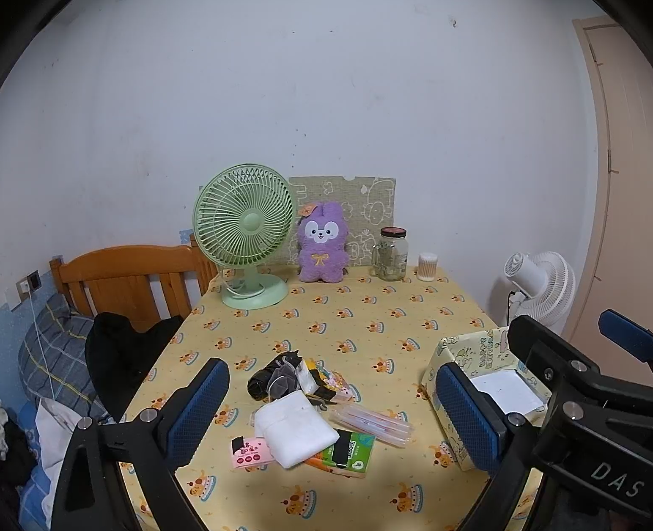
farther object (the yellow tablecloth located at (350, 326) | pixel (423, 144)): Pixel (423, 144).
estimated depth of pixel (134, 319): 82 cm.
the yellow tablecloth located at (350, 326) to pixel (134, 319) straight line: 88 cm.
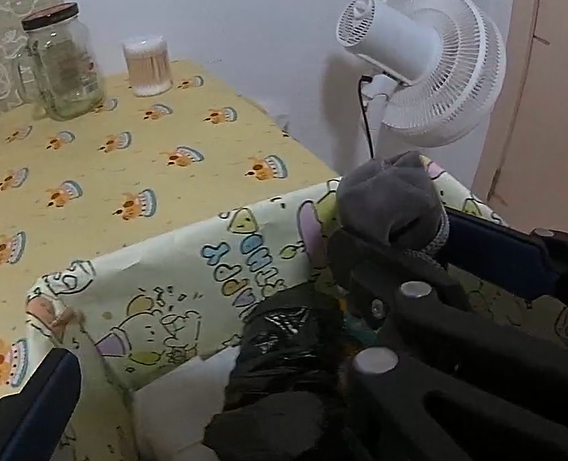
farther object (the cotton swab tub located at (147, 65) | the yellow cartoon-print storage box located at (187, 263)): The cotton swab tub.
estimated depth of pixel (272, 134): 41 cm.
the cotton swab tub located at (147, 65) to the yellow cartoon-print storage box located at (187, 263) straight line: 40 cm.
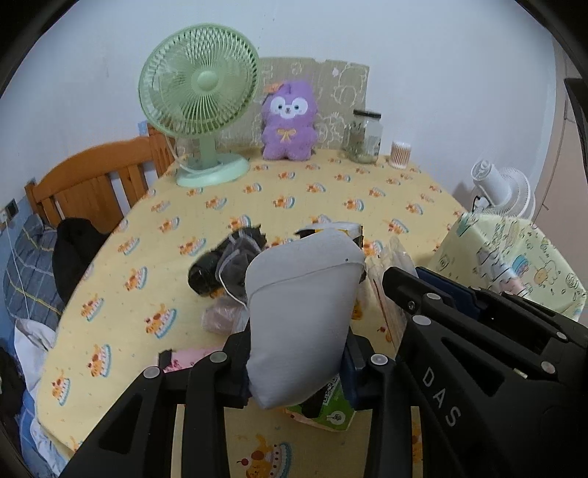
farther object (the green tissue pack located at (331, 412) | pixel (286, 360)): The green tissue pack located at (331, 412).
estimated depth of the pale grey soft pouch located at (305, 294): 9 cm.
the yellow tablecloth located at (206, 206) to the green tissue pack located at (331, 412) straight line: 35 cm.
